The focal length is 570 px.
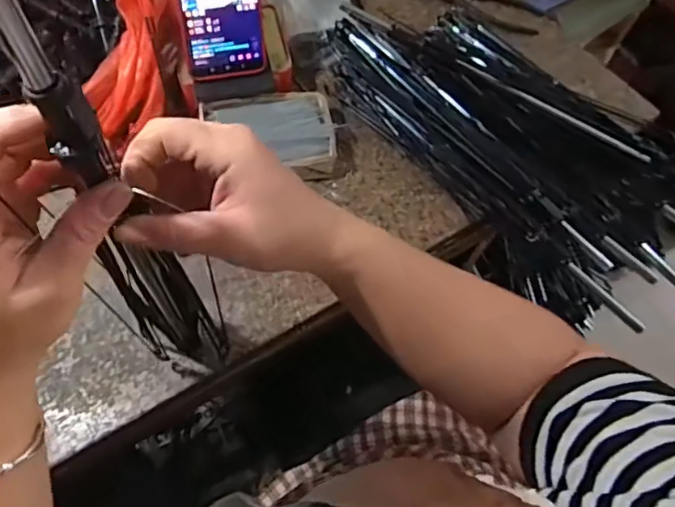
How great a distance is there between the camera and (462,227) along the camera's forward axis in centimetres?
57.5

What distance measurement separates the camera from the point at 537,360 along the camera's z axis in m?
0.358

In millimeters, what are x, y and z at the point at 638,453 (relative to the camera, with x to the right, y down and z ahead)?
(135, 90, 294)

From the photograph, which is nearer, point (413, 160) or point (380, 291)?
point (380, 291)

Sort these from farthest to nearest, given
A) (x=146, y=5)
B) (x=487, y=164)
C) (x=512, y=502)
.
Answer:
(x=487, y=164) → (x=146, y=5) → (x=512, y=502)

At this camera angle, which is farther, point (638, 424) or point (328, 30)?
point (328, 30)

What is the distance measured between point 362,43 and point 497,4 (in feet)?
0.788

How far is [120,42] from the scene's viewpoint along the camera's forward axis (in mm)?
497

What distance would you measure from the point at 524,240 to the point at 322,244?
0.325 metres

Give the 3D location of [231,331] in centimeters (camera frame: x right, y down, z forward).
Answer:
(-9.3, 6.7, 50.1)

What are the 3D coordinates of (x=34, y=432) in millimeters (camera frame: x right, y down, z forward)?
(-150, 88, 277)

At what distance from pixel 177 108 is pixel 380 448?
39.4 centimetres

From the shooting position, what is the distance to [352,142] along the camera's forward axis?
1.957 feet

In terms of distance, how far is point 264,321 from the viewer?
0.509m

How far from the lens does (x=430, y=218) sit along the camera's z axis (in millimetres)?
573

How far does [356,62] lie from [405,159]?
115 mm

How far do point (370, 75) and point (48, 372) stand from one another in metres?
0.420

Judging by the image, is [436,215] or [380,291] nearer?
[380,291]

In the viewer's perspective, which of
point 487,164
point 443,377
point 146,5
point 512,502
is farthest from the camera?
point 487,164

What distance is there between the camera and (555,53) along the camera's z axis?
705 millimetres

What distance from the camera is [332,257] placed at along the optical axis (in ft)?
0.984

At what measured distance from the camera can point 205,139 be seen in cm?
25.8

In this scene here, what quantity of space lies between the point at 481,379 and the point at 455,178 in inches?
10.37
